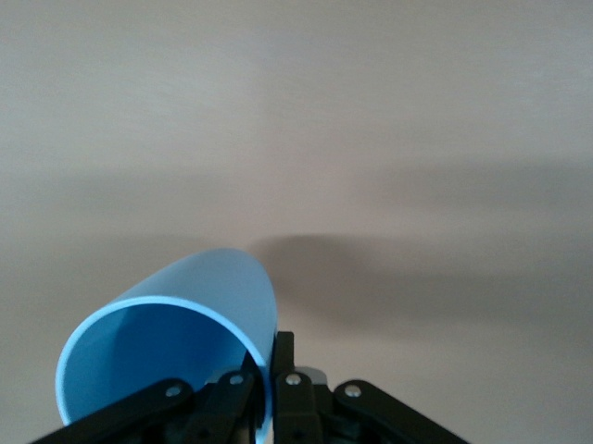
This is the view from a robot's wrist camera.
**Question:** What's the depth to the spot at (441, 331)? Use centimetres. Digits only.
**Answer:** 26.9

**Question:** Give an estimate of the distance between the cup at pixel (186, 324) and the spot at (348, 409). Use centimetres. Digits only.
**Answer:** 12.8

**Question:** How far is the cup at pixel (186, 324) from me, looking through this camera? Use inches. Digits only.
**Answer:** 8.0

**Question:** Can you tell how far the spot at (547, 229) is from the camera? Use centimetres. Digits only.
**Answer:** 23.9

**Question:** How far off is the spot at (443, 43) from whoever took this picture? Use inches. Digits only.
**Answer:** 8.6

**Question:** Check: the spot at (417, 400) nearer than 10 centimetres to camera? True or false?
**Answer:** false

